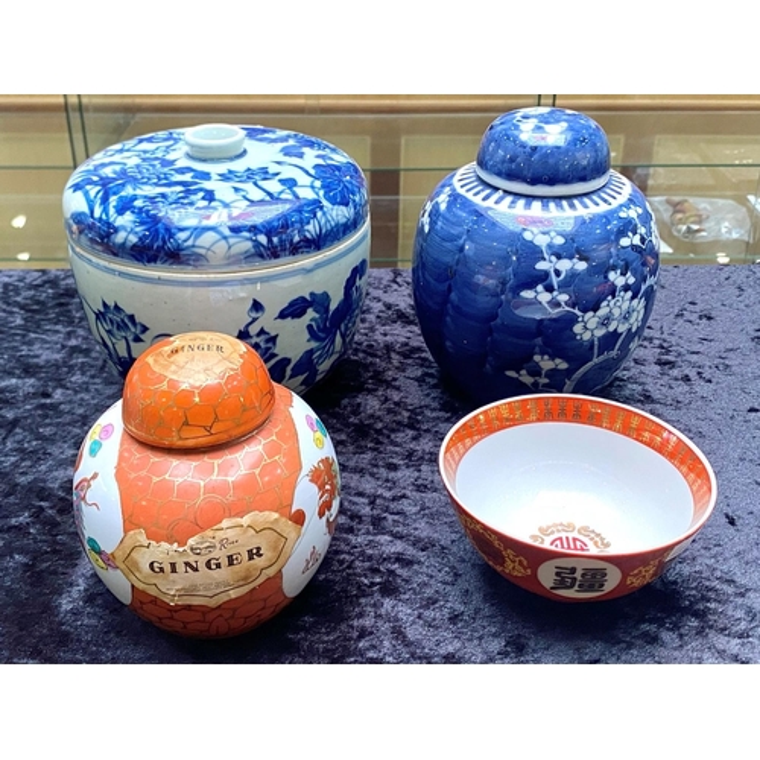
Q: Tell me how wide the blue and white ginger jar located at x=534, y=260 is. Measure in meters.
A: 0.171 metres
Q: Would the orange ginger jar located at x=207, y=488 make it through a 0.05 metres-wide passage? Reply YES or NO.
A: NO
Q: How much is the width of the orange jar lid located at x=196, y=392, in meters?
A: 0.073 metres
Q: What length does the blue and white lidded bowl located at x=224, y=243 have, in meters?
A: 0.176 metres
